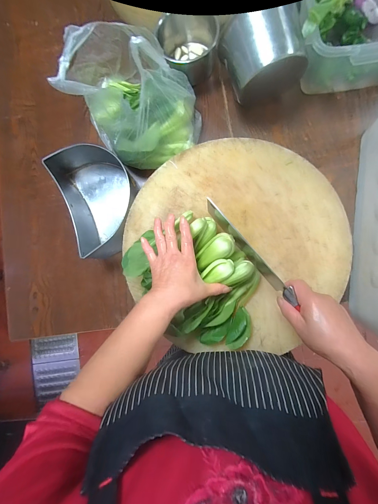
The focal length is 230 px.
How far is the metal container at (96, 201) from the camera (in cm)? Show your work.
Edges: (75, 144), (118, 253)
Physical size ~ 26.0 cm
Size in pixels = sqrt((118 - 75)**2 + (253 - 144)**2) = 117 px
Distance = focal length * physical size / size in pixels = 230 * 26.0 / 117 = 51.1 cm
